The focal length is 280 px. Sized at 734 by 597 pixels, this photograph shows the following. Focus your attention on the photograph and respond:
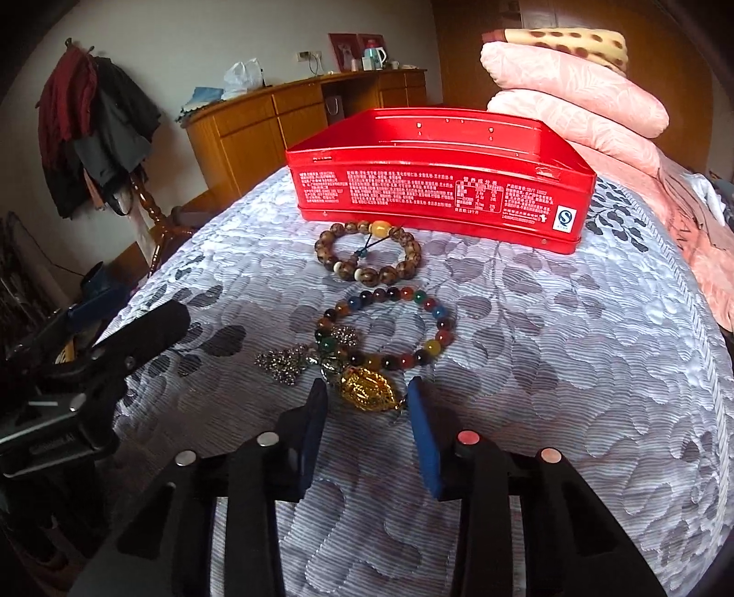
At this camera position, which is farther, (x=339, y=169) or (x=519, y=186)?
(x=339, y=169)

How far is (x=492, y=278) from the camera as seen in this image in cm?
16.9

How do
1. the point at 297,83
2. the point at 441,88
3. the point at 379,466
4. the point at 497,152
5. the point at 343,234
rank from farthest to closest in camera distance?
the point at 441,88, the point at 297,83, the point at 497,152, the point at 343,234, the point at 379,466

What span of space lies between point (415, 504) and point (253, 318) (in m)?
0.140

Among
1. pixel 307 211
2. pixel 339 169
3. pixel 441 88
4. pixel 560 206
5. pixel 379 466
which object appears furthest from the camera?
pixel 441 88

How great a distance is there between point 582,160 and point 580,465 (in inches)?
8.36

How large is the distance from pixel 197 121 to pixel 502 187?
170.0 centimetres

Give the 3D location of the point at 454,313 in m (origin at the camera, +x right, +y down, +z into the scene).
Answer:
(0.048, 0.000, 0.152)

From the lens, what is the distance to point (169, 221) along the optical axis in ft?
3.969

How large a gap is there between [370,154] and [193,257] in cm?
19.5

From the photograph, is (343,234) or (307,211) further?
(307,211)

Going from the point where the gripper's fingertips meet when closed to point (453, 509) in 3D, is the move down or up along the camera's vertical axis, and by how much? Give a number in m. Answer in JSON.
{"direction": "down", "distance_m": 0.040}

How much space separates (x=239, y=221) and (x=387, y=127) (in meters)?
0.249

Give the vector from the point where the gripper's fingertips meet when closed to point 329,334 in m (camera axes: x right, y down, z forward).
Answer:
(-0.021, -0.026, 0.015)

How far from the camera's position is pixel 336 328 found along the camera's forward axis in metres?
0.148

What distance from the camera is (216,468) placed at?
6.2 centimetres

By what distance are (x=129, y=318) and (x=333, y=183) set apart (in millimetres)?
220

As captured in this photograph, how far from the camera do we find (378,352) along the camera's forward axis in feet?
0.467

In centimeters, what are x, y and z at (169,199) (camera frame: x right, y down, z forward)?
(-127.5, -73.3, 138.7)

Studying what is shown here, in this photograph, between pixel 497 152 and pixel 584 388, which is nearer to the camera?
pixel 584 388

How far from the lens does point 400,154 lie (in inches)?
6.75

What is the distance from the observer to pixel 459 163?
16.1cm

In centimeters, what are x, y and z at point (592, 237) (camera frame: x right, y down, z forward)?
(20.2, -6.8, 18.6)

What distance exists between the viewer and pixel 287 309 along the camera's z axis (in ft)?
0.564

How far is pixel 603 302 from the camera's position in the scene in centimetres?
14.0

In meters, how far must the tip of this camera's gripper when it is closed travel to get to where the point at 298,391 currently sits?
0.035

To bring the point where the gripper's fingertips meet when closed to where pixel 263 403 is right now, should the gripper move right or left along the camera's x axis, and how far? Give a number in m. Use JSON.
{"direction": "left", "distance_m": 0.053}
